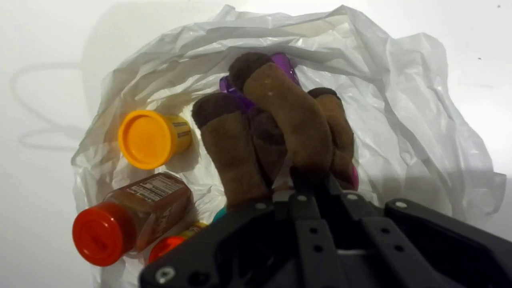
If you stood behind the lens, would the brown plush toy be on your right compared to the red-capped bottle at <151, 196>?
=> yes
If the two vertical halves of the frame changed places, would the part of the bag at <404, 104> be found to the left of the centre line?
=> yes
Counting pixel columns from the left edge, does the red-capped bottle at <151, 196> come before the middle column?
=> yes
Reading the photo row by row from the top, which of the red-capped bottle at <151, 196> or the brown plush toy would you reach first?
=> the brown plush toy
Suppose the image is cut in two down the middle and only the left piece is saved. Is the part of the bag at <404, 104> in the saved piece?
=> no
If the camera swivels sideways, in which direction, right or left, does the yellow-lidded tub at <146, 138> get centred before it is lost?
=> left
